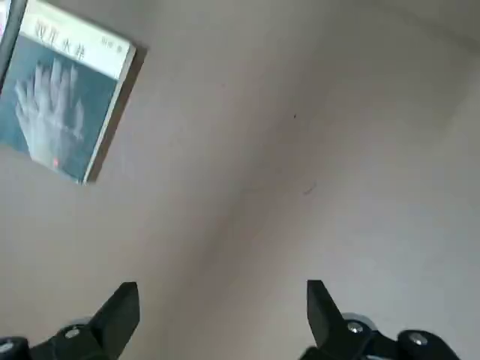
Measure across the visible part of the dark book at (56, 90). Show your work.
Actual span ≈ 21.3 cm
Opposite edges: (32, 157), (83, 20)
Apparent span = √((83 - 32)² + (157 - 20)²) = 146 px
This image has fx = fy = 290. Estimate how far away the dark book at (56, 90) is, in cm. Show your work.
Depth = focal length × actual span / apparent span = 290 × 21.3 / 146 = 42.3 cm
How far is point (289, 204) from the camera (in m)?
0.393
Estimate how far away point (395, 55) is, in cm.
34.9
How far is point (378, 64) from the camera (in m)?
0.353
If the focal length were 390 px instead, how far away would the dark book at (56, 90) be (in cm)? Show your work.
Depth = focal length × actual span / apparent span = 390 × 21.3 / 146 = 56.9 cm
